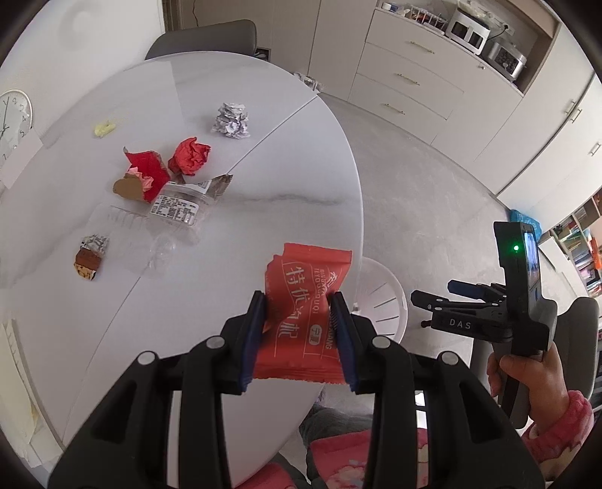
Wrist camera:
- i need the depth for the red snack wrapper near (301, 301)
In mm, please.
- 108 mm
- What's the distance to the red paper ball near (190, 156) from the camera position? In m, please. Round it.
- 0.28 m
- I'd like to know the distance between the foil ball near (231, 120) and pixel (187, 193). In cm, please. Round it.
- 15 cm
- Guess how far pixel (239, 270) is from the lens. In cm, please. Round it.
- 26 cm
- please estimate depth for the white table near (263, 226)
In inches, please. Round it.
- 11 in
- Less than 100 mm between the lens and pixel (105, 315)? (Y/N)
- N
